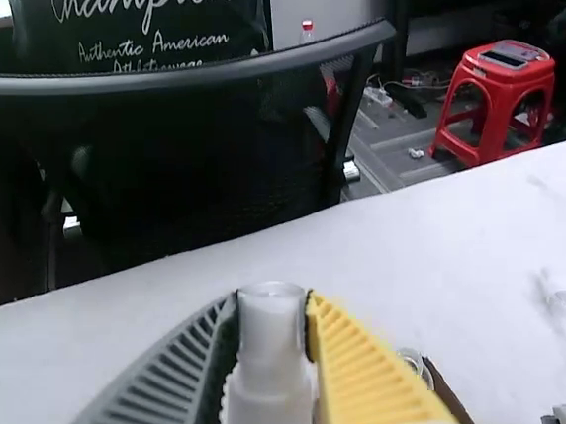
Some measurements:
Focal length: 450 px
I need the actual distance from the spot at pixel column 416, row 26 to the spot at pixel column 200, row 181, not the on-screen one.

173.5 cm

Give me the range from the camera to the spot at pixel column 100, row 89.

43.5 cm

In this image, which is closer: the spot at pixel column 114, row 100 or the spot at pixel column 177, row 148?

the spot at pixel column 114, row 100

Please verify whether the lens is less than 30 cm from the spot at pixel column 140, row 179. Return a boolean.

false

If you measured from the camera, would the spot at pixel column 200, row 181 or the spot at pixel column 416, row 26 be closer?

the spot at pixel column 200, row 181

